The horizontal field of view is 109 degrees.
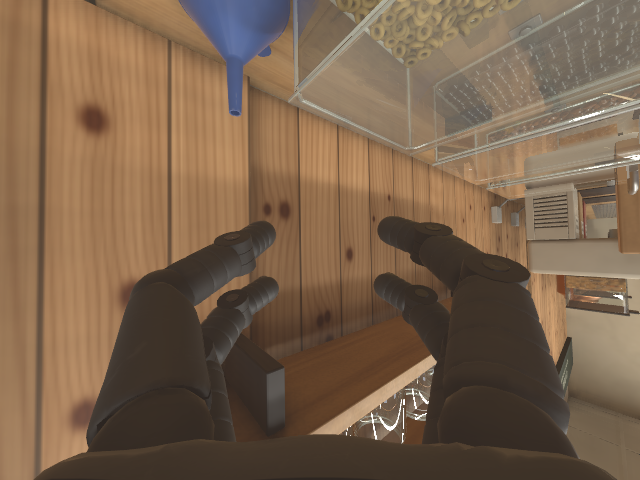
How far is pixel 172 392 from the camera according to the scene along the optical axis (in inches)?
1.68

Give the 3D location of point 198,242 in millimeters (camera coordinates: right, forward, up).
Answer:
(-158, 300, -3)

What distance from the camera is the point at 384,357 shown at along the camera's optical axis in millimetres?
364

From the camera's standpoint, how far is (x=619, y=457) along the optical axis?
207.9 centimetres

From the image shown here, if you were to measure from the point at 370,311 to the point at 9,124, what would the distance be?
58.7cm

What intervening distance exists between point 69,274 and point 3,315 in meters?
0.051

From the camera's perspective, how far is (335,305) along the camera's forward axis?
0.472 meters

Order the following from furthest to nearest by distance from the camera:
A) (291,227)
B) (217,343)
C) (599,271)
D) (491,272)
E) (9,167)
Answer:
(599,271) > (291,227) > (9,167) > (217,343) > (491,272)

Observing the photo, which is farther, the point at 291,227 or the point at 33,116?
the point at 291,227

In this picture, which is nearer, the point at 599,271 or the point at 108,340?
the point at 108,340

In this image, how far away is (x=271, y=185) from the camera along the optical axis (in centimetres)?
39.0

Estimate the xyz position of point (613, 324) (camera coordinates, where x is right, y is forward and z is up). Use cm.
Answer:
(338.1, 264.7, -97.3)

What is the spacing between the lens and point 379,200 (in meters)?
0.577

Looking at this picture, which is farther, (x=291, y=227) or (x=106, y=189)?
(x=291, y=227)

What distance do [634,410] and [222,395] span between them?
4649 mm

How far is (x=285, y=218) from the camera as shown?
1.328 feet

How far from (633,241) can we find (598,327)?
3366 mm

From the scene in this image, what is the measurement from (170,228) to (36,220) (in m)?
0.105

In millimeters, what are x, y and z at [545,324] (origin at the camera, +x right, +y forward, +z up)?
(1878, 1914, -704)

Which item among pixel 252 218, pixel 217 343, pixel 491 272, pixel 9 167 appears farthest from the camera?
pixel 252 218

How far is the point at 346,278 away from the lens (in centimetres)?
49.5

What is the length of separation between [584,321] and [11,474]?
4452 mm

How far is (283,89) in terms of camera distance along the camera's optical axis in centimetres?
38.3
